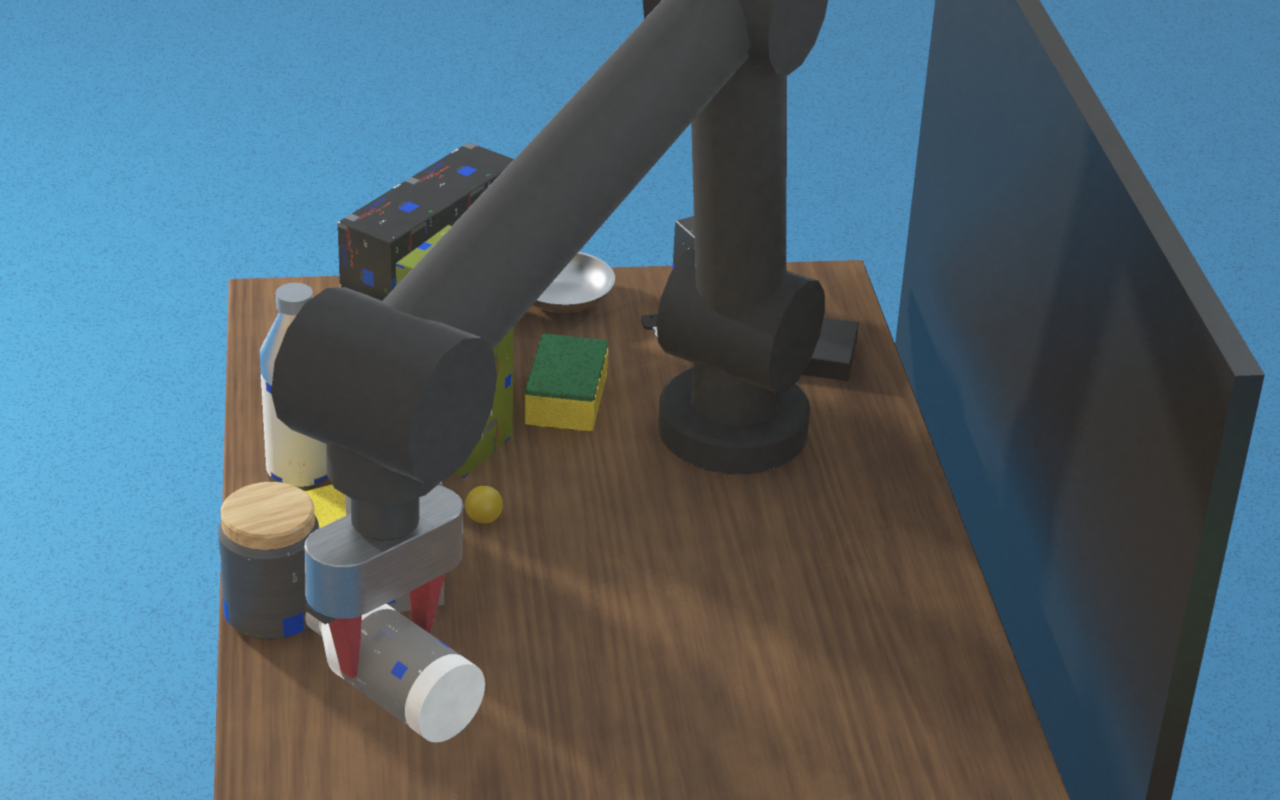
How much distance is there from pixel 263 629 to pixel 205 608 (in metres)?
1.20

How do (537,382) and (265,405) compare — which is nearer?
(265,405)

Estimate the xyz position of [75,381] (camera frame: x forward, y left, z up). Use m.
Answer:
(3.499, 0.810, 0.027)

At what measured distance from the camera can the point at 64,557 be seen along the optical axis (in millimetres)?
3163

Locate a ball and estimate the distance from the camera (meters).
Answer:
(483, 504), 2.044 meters

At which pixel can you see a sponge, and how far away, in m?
(566, 382), 2.177 m

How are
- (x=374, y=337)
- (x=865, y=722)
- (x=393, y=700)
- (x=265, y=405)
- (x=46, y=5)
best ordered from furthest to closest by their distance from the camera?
(x=46, y=5)
(x=265, y=405)
(x=865, y=722)
(x=393, y=700)
(x=374, y=337)

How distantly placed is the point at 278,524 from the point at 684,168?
7.530 ft

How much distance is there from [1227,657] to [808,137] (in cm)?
143.4

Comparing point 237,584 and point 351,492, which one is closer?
point 351,492

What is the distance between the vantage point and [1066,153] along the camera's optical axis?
1.92 m

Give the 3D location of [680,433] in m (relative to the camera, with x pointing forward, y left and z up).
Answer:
(2.134, -0.035, -0.029)

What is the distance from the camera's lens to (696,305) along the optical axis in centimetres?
208.4

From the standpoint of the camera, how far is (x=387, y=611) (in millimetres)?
1745

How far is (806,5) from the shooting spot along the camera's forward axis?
188.8 cm

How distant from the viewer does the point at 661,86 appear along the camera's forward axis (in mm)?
1783

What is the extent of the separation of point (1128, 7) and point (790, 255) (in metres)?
1.21

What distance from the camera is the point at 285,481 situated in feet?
6.80

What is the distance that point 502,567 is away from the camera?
79.36 inches
